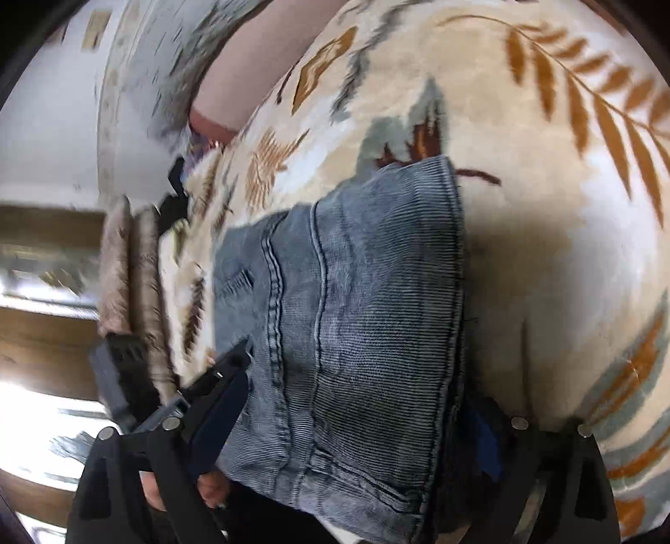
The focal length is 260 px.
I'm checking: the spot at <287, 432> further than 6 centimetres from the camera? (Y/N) Y
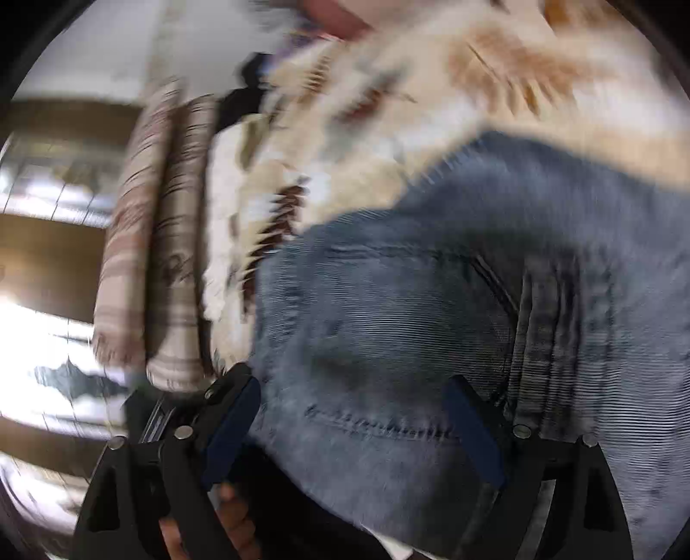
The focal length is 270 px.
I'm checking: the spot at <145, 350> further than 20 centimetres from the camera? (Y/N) Y
